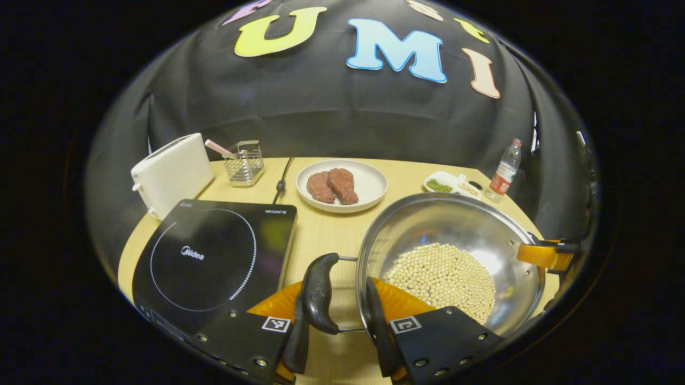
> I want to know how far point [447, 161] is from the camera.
approx. 61.6 cm
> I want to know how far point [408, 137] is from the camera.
approx. 56.5 cm
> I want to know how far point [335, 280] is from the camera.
approx. 21.6 cm
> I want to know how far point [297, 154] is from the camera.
approx. 59.9 cm
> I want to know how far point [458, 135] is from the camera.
approx. 54.1 cm
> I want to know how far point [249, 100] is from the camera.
approx. 44.5 cm
